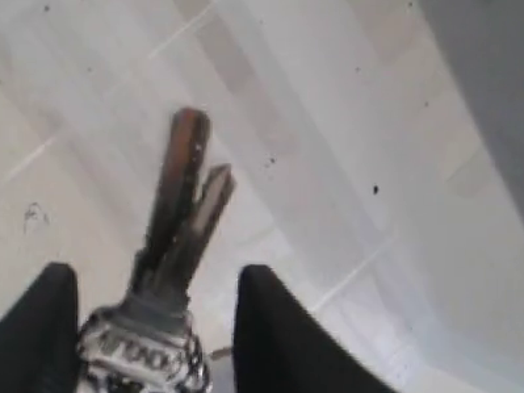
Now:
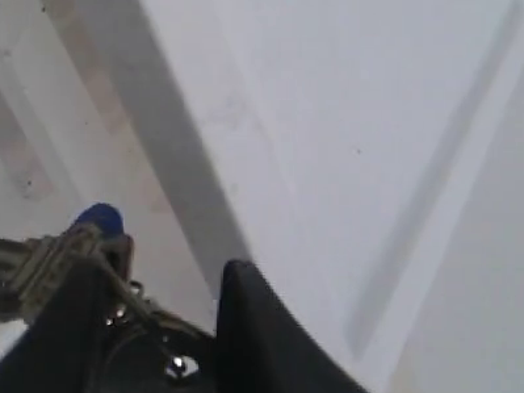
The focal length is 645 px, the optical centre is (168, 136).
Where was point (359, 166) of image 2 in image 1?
out of view
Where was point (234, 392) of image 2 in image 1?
on the gripper
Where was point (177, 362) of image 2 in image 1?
moved
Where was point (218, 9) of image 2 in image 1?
out of view
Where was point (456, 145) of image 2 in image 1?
out of view
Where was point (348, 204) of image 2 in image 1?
out of view
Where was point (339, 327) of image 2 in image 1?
out of view
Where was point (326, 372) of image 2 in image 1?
on the gripper
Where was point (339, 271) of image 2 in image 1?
out of view
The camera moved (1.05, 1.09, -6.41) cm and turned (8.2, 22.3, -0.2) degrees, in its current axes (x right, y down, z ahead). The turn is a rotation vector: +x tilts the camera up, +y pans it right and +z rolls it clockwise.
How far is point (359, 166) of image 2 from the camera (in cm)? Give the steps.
Same point in image 1: out of view, so can't triangulate
Estimated depth ≈ 18.5 cm
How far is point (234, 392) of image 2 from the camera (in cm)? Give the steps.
Same point in image 1: it moves with the camera, so can't triangulate
Estimated depth ≈ 10.0 cm
